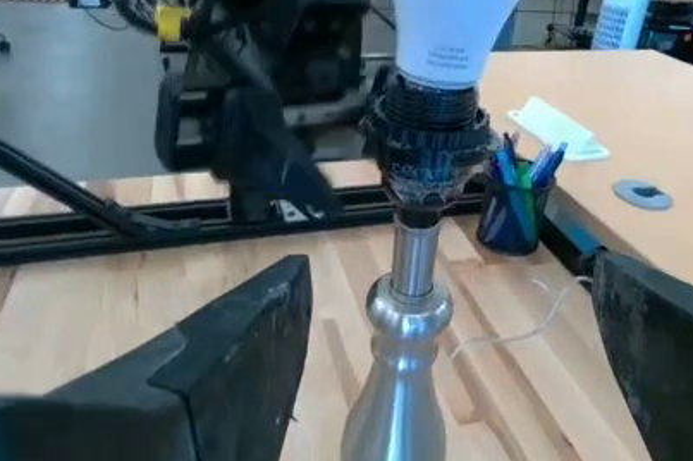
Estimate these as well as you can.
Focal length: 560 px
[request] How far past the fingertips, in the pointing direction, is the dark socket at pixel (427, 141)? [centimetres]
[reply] 9
